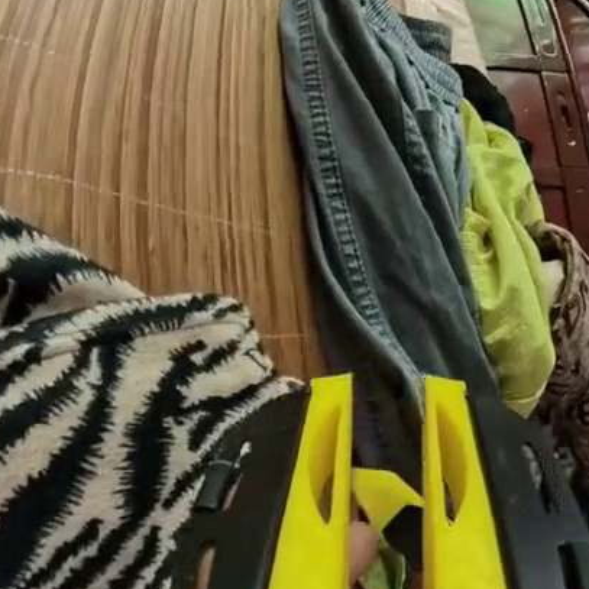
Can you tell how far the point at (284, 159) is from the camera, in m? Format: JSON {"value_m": 0.300}
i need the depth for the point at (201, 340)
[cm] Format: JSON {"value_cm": 17.8}
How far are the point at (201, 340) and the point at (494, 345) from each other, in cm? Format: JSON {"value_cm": 25.1}
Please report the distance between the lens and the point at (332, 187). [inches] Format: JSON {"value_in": 11.5}
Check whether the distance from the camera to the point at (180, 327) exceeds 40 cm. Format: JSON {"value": false}
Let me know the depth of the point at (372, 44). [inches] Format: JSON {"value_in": 11.1}
